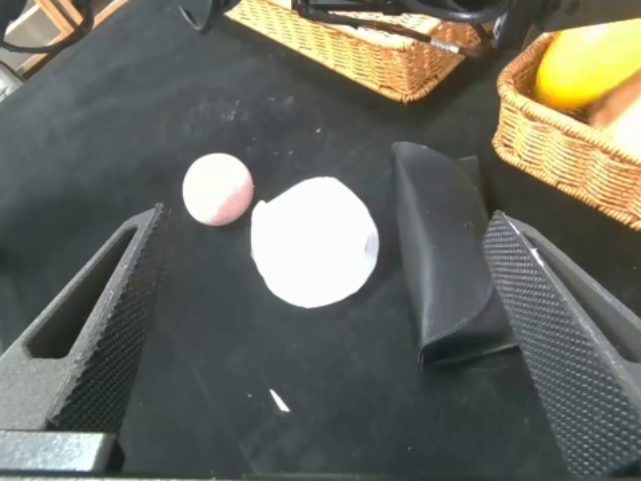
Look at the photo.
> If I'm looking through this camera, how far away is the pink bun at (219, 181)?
About 397 millimeters.
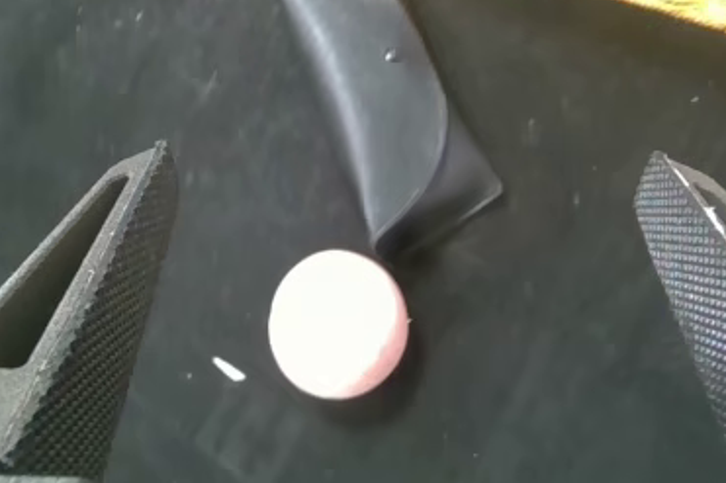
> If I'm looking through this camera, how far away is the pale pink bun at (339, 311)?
About 290 millimeters.
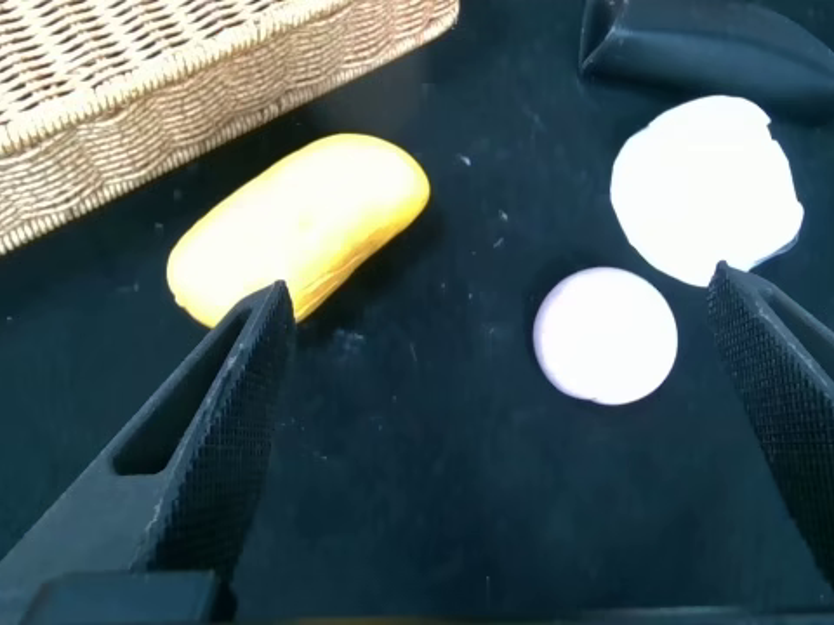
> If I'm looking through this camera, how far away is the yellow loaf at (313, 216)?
About 229 millimeters.
